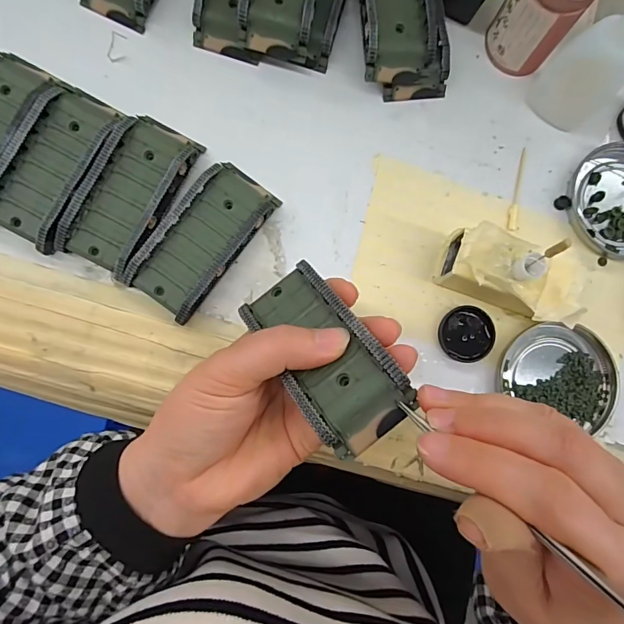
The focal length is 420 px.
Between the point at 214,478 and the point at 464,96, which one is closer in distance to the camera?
the point at 214,478

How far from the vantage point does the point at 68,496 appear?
0.679 feet

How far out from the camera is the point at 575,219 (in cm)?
28.3

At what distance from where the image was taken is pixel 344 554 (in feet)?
0.983

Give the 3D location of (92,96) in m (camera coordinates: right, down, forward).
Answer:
(-0.137, -0.135, 0.282)

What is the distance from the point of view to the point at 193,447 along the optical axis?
183 millimetres

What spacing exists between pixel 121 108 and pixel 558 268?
287 mm

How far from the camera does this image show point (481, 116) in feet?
0.952

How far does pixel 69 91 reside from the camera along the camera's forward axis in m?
0.274

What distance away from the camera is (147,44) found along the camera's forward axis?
0.290m

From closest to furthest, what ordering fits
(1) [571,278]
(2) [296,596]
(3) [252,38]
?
(2) [296,596] < (1) [571,278] < (3) [252,38]

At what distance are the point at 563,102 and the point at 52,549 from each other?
1.252 ft

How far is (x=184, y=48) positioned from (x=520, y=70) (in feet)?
0.737

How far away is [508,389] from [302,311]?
155 millimetres

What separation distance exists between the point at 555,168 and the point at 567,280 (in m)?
0.093

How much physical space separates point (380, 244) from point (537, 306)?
10.3 cm

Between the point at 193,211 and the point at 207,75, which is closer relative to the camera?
the point at 193,211

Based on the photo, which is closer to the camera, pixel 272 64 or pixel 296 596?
pixel 296 596

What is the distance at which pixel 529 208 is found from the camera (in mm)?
285

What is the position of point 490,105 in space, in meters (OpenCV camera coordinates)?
(0.123, -0.141, 0.291)

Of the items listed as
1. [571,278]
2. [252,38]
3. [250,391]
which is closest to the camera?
[250,391]

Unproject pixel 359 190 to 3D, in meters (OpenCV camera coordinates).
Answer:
(0.032, -0.080, 0.282)

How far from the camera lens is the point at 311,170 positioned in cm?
28.4
